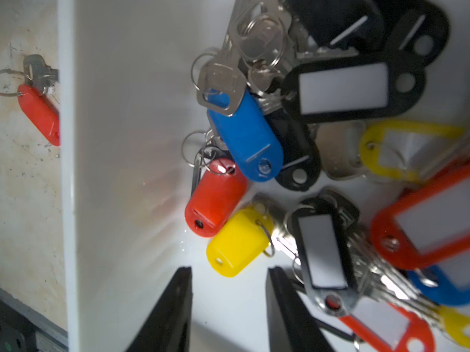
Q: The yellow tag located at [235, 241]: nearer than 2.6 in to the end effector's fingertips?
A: Yes
